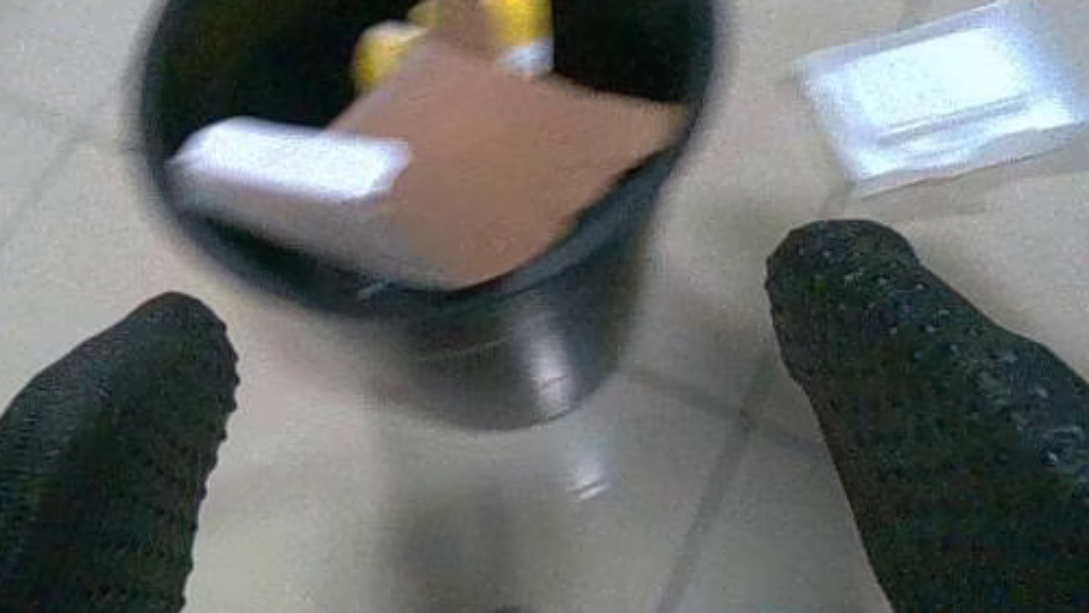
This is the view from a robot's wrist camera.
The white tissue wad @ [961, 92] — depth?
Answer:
approx. 59.0 cm
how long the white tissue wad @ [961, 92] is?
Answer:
approx. 17.3 cm
